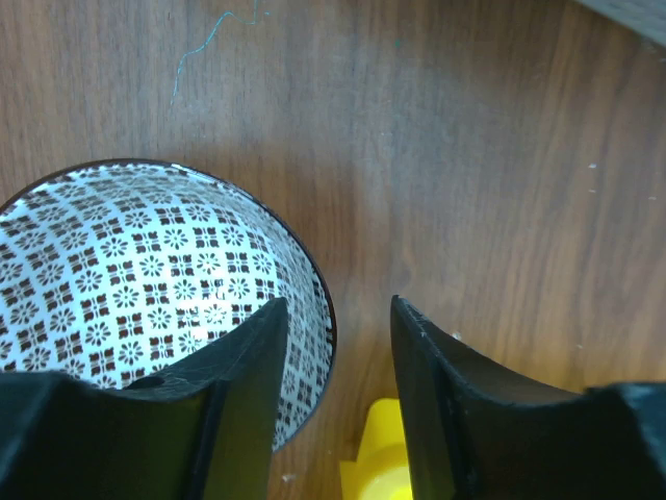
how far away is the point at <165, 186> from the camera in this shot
~136mm
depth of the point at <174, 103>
~167mm
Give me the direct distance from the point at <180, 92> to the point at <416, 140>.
~101mm
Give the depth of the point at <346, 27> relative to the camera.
~164mm
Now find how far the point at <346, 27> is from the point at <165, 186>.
~96mm
